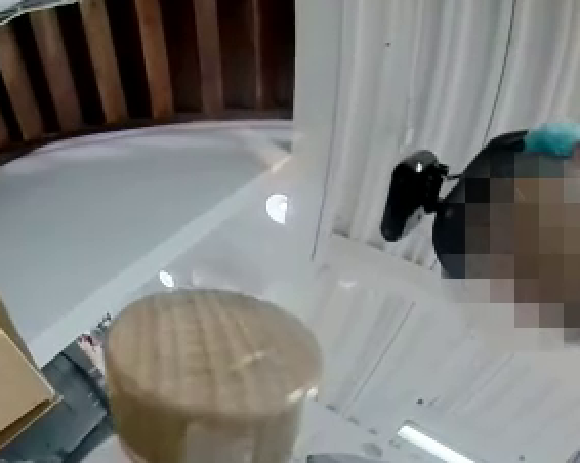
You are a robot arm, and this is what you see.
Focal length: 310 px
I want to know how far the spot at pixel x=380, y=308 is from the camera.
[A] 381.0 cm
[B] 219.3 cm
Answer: [B] 219.3 cm
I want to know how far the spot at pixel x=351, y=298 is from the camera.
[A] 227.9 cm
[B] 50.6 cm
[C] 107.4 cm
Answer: [A] 227.9 cm
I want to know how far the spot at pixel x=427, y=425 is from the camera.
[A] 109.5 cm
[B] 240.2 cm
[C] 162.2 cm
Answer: [B] 240.2 cm
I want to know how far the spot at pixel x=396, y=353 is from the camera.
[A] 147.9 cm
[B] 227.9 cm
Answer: [B] 227.9 cm
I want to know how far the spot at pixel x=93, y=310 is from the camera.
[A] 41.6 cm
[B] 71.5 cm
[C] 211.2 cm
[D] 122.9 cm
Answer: [B] 71.5 cm
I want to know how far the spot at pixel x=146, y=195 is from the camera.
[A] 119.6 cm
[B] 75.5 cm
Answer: [A] 119.6 cm
